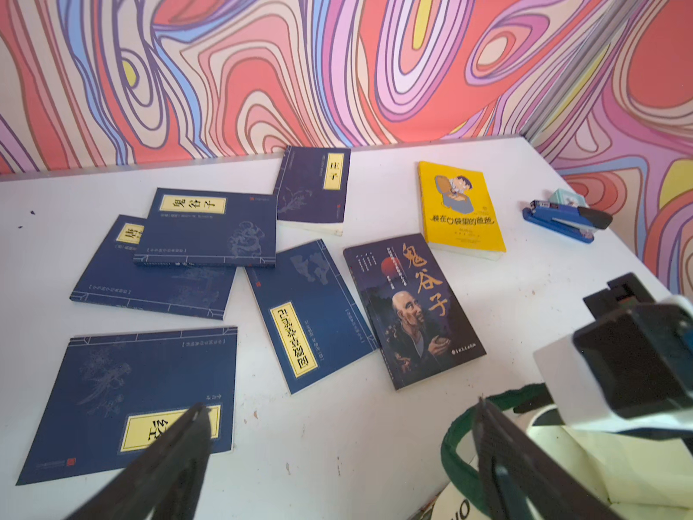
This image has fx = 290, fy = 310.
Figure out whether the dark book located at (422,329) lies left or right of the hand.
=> right
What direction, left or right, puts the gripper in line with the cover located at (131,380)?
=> left
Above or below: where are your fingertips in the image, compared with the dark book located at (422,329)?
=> below
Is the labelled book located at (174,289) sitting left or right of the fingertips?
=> left
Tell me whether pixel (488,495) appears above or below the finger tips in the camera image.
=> below
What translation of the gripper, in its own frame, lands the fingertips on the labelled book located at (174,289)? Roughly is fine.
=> left 220 mm, down 126 mm and forward 266 mm
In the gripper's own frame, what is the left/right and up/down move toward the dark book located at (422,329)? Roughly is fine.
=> right 124 mm and down 197 mm
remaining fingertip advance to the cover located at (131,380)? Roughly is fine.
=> 173 mm
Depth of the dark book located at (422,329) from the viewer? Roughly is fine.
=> 430 mm
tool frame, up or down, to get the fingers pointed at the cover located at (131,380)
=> down
